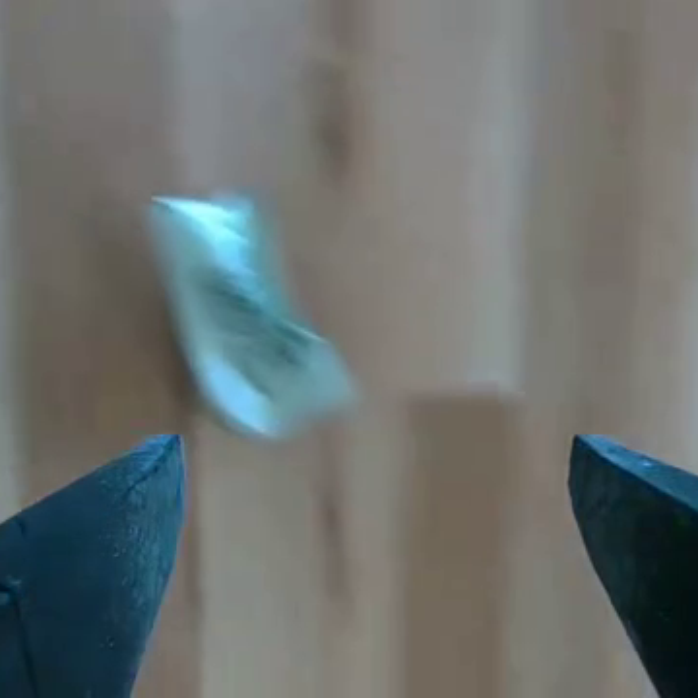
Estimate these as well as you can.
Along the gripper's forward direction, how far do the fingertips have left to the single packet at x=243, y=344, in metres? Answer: 0.052
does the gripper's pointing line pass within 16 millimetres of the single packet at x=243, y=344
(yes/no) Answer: No.
